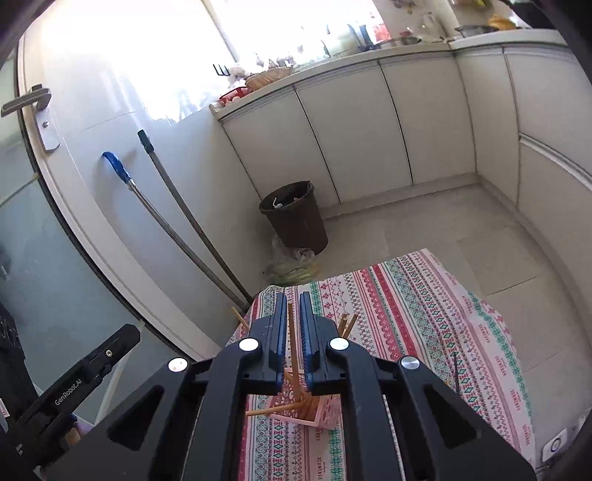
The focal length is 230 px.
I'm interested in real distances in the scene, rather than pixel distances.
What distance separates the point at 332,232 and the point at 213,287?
0.662m

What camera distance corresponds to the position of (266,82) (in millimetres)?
914

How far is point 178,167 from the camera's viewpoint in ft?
2.297

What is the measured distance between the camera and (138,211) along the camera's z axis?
511 mm

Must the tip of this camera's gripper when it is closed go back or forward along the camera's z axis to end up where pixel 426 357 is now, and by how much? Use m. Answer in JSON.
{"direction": "forward", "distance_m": 0.158}

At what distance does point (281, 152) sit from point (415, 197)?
736mm

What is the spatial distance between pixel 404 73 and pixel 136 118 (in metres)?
1.064

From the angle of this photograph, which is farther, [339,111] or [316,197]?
[316,197]

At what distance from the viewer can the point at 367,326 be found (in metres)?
0.387

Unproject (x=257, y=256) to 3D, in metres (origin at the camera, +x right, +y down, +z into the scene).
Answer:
(-0.163, 0.054, 1.060)

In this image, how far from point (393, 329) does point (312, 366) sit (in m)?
0.352

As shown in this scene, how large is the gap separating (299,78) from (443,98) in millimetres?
671

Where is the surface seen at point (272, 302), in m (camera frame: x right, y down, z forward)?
(-0.050, 0.144, 0.554)

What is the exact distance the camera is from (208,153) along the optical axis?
0.875 m

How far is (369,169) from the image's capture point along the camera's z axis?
102.7 cm

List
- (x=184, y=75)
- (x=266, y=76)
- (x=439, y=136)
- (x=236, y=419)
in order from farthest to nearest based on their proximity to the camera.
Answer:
(x=266, y=76)
(x=439, y=136)
(x=184, y=75)
(x=236, y=419)

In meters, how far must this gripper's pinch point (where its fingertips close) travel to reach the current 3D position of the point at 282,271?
0.888

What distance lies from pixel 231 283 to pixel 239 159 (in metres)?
0.651

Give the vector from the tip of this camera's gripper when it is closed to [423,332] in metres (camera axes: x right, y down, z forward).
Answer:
(0.221, 0.113, 0.192)

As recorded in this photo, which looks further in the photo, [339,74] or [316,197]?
[316,197]

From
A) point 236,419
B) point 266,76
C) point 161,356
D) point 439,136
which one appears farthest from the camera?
point 266,76

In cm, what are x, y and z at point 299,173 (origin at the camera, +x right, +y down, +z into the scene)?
(3.8, -35.4, 110.2)

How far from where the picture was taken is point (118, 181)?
45.3 cm

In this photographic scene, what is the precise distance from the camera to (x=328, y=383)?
2.48 inches

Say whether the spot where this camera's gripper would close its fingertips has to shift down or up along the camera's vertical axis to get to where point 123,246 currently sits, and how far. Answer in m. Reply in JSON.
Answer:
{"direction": "up", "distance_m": 0.033}

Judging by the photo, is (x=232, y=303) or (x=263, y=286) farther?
(x=263, y=286)

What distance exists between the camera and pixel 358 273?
0.501 metres
